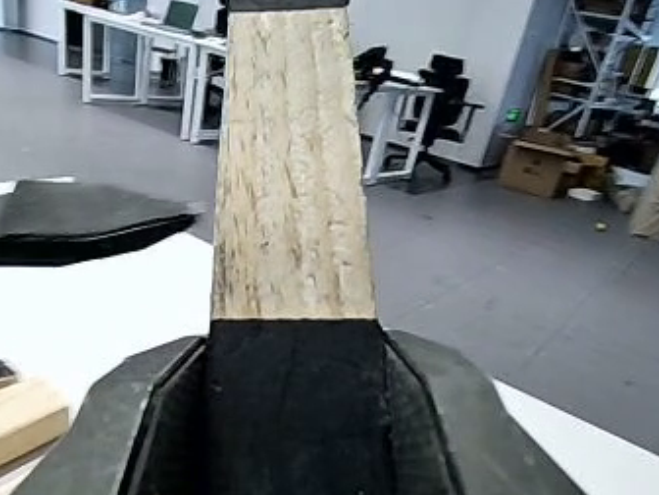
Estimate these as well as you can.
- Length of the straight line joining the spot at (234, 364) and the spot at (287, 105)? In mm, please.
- 60 mm
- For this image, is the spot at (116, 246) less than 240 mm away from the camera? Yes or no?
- Yes
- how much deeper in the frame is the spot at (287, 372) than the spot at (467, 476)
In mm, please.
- 30 mm
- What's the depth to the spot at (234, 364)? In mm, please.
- 92 mm
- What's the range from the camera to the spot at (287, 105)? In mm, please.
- 128 mm
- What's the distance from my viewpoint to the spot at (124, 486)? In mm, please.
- 59 mm
